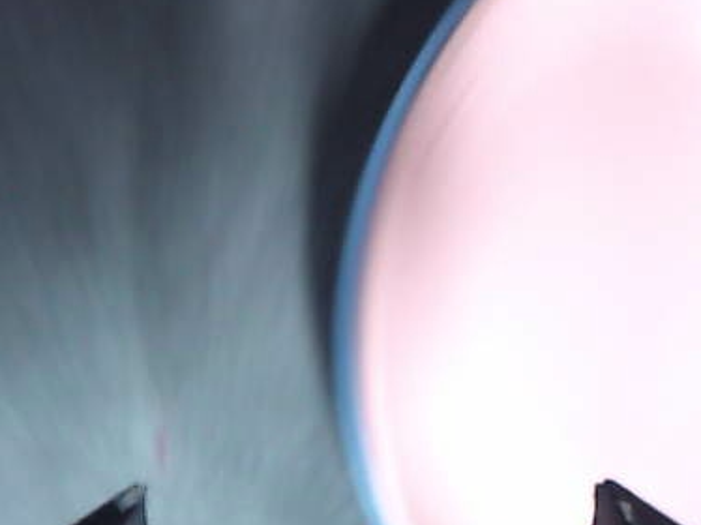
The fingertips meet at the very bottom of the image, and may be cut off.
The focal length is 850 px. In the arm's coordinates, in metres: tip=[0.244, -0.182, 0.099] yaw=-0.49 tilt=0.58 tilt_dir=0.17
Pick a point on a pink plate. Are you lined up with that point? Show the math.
Pink plate: at (640, 325)
Spot straight below the gripper: (222, 436)
Error right in the image ≈ 0.111 m
Error up in the image ≈ 0.023 m
Image right, in the arm's axes = (cos(yaw), sin(yaw)) = (cos(-0.49), sin(-0.49)) = (0.882, -0.471)
Image up, in the arm's axes = (-sin(yaw), cos(yaw)) = (0.471, 0.882)
Move = error right × image right + error up × image up = 0.111 × (0.882, -0.471) + 0.023 × (0.471, 0.882) = (0.109, -0.032) m
Goal = tip + move = (0.244, -0.182) + (0.109, -0.032) = (0.353, -0.214) m
Distance to move = √(0.109² + (-0.032)²) = 0.114 m
Lined up (within 0.02 m)? 0.114 ≥ 0.02, so no
